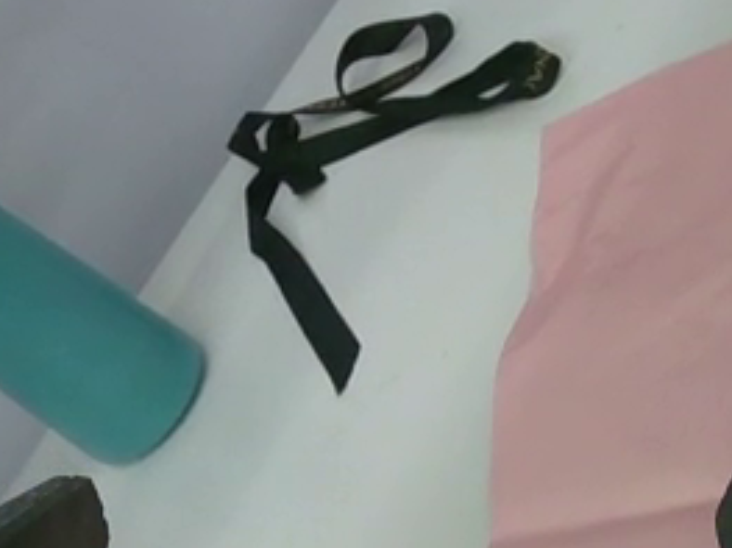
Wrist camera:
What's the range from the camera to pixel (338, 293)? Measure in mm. 655 mm
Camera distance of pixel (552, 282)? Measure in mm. 534 mm
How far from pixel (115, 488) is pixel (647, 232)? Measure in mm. 367 mm
